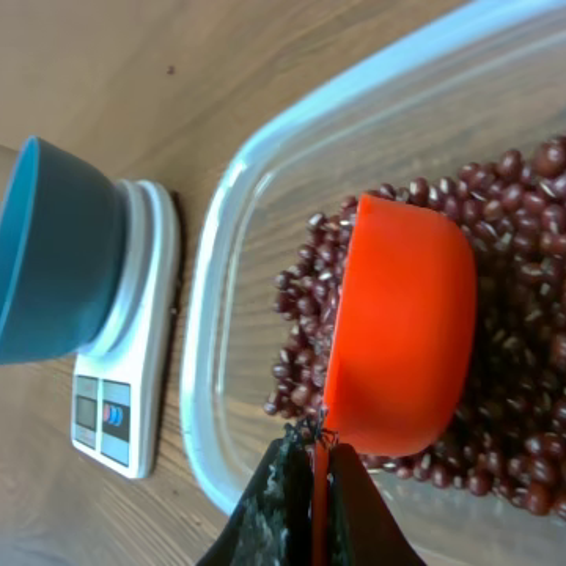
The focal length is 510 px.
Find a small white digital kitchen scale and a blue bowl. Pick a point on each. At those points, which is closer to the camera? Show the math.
Small white digital kitchen scale: pixel (118, 362), depth ~ 36.7 cm
Blue bowl: pixel (58, 236), depth ~ 31.1 cm
Compare the depths: 31.1 < 36.7
Closer to the camera: blue bowl
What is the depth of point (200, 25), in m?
0.45
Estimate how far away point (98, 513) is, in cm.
40.3
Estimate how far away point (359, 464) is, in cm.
8.2
